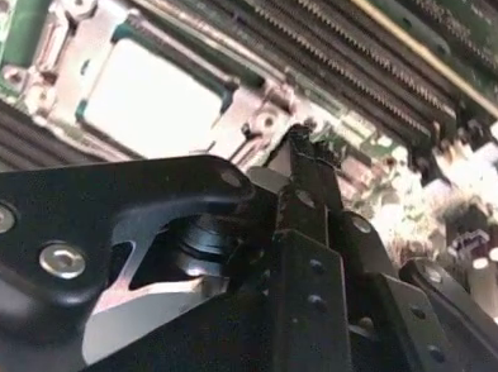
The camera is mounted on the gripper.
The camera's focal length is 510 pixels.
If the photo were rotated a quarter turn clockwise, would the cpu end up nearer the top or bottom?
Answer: Top
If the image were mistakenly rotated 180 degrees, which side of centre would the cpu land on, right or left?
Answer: Right
